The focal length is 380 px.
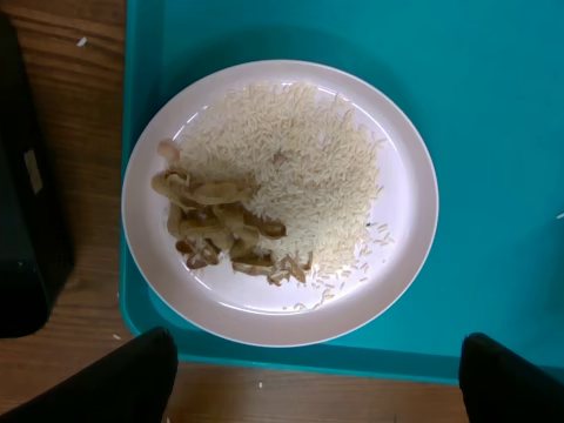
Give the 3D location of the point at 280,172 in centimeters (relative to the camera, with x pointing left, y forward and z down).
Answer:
(0.1, 22.2, -2.3)

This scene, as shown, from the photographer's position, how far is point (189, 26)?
0.202 m

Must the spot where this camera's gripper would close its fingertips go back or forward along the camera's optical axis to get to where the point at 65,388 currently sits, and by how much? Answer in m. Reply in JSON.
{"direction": "back", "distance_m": 0.029}

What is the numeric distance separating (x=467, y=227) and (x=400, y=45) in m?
0.128

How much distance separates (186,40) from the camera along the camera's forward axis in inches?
8.07

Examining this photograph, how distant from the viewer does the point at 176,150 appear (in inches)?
8.56

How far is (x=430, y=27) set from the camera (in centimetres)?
20.0

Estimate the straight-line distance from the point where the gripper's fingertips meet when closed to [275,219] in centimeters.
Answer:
14.0

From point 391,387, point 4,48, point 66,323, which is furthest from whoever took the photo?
point 391,387

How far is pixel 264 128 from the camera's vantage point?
214 mm

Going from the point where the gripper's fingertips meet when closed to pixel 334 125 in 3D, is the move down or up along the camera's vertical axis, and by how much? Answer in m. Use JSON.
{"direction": "up", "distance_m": 0.083}

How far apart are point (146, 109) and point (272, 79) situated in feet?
0.234

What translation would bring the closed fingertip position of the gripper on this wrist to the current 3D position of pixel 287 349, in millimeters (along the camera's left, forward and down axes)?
(4, 193, 70)

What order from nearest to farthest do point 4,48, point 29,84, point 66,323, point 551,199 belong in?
point 4,48 < point 29,84 < point 551,199 < point 66,323

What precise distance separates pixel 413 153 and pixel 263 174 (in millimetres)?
89

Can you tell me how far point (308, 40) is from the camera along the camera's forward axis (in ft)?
0.669

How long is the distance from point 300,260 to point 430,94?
0.422 feet

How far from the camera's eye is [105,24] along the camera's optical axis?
0.206m

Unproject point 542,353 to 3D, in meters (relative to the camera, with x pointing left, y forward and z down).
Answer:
(-0.220, 0.301, 0.120)

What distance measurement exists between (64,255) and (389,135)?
0.210 metres

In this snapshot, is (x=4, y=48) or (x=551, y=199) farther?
(x=551, y=199)

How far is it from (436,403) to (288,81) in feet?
0.989

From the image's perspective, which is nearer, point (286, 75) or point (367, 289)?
point (286, 75)

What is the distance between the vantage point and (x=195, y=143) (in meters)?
0.216

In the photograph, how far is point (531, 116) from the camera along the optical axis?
0.721ft

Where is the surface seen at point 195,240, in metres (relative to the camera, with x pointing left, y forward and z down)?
(0.051, 0.236, 0.017)

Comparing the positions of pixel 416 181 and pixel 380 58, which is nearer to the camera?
pixel 380 58
